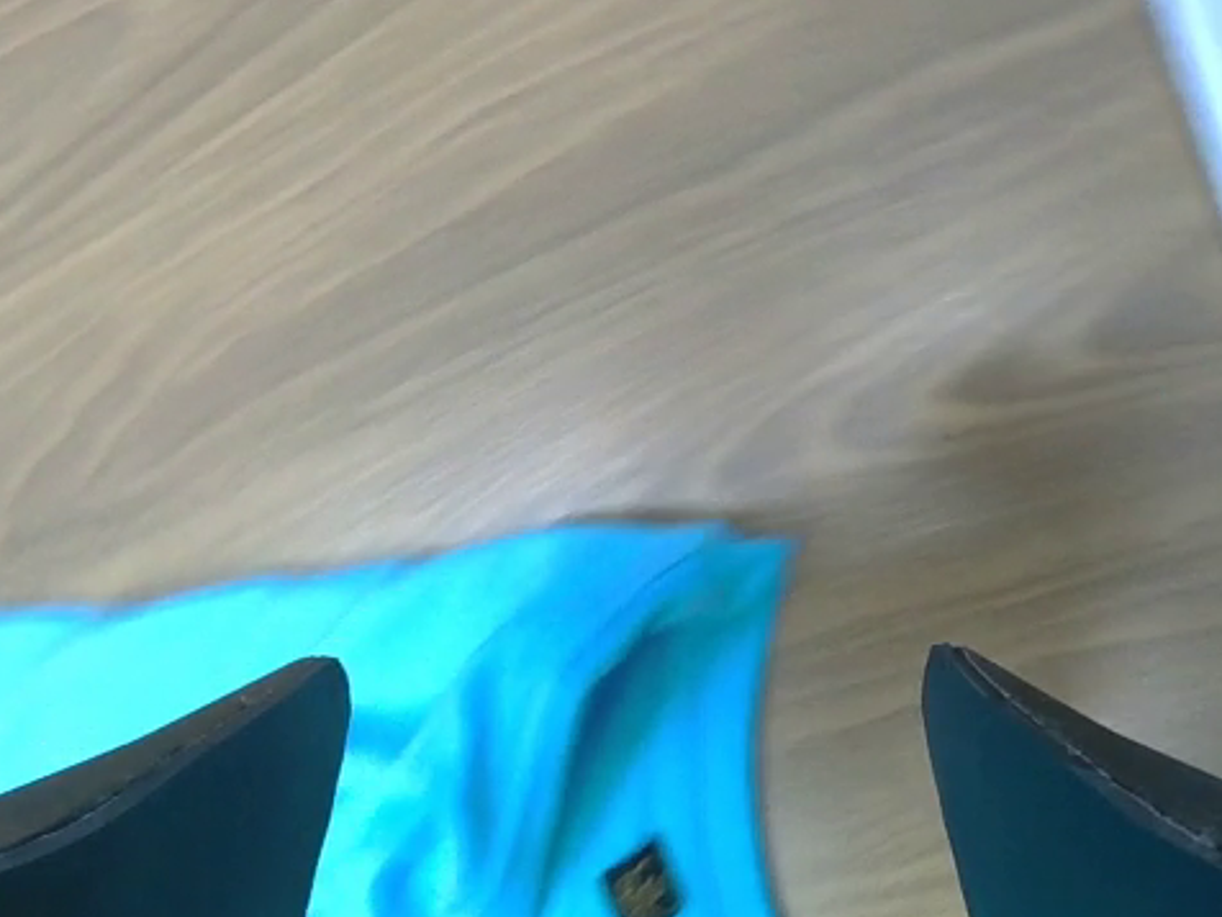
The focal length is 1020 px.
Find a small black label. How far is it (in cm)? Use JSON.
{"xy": [643, 887], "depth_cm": 22.9}
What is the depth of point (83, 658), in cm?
26.5
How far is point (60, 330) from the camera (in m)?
0.26
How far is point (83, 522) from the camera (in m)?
0.27
